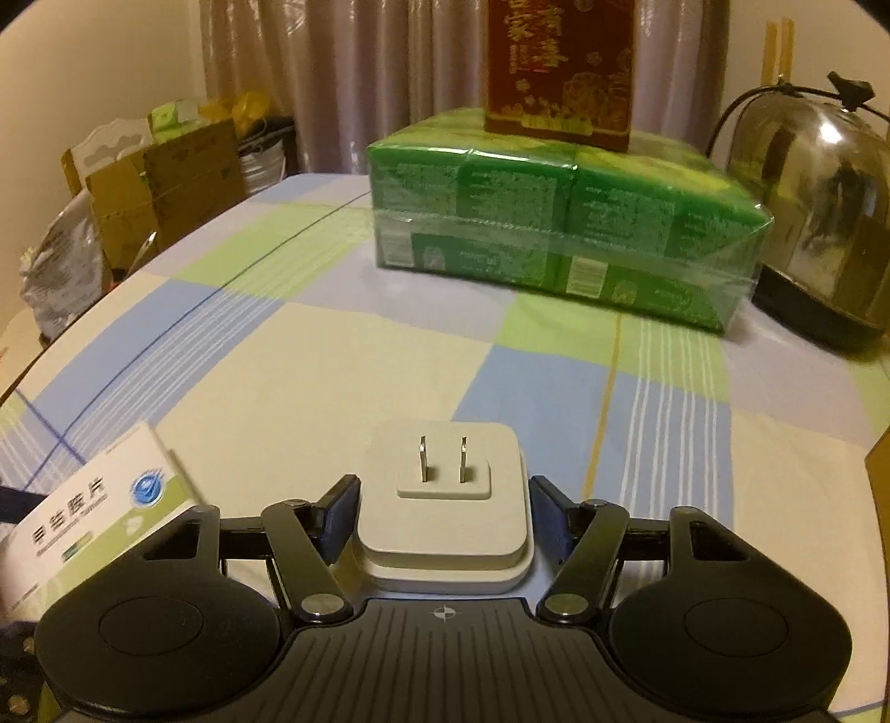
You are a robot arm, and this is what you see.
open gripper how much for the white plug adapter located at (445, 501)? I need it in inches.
~2.0 inches.
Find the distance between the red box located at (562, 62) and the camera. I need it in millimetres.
~208 millimetres.
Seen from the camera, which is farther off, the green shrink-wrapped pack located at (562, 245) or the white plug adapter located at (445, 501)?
The green shrink-wrapped pack.
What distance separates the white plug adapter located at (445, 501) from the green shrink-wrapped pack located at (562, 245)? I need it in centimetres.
~18.9 centimetres.
